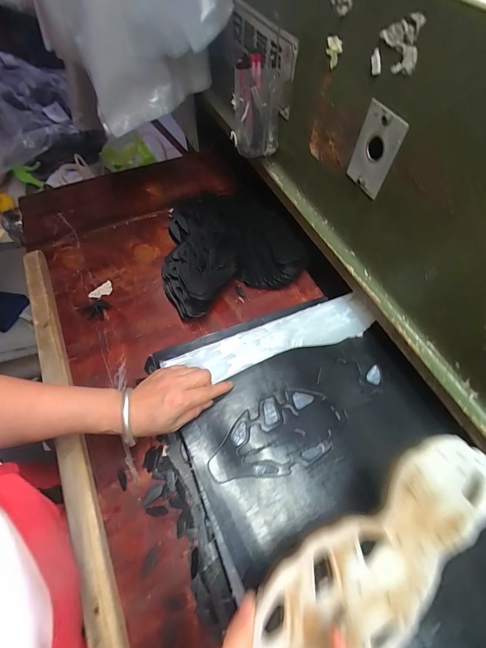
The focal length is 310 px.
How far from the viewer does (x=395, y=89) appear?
0.324 m

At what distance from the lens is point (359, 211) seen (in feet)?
1.444

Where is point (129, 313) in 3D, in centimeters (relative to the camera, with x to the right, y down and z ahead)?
(-19.9, -1.9, 54.3)

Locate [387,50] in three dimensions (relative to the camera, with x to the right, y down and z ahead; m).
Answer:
(0.146, -0.275, 0.314)

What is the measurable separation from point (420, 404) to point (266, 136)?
479 mm

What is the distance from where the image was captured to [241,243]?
578mm

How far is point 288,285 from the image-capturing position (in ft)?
1.873

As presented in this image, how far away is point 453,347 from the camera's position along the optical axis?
369mm

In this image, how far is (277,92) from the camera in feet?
1.606

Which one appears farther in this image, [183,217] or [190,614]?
[183,217]

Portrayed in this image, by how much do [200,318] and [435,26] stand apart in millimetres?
441

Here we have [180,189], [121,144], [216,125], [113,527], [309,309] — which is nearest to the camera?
[113,527]

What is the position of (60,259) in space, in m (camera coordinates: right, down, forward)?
(-0.351, -0.124, 0.599)

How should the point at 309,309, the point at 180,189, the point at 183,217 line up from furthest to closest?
the point at 180,189 > the point at 183,217 > the point at 309,309

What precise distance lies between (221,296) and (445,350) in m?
0.338

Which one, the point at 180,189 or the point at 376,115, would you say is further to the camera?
the point at 180,189

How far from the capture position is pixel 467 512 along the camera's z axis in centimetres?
27.7

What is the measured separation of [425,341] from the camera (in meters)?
0.399

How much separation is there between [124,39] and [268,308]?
1.396 feet

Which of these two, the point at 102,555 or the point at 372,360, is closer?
the point at 102,555

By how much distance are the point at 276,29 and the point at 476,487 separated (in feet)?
2.018

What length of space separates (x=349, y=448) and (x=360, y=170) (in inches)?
13.93

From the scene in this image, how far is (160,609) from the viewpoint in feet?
1.152
